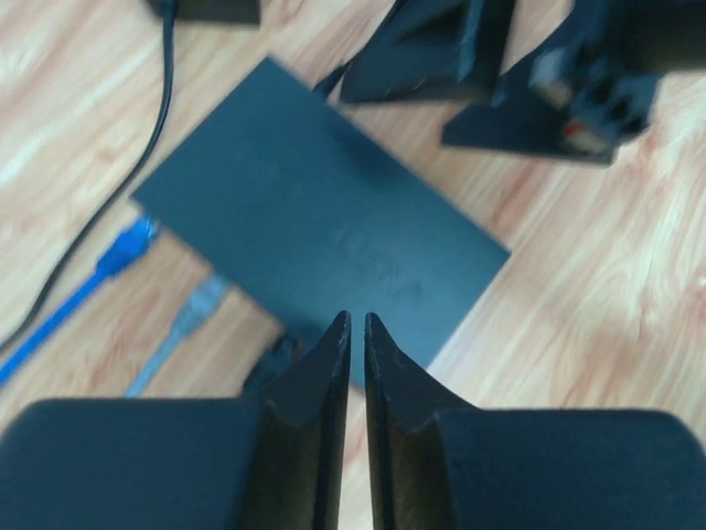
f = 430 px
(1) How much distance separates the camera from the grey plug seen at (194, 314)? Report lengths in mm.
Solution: The camera is 201 millimeters from the grey plug seen at (194, 314).
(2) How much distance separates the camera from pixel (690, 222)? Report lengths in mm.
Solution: The camera is 257 millimeters from pixel (690, 222).
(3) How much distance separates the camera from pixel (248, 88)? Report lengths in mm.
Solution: The camera is 210 millimeters from pixel (248, 88).
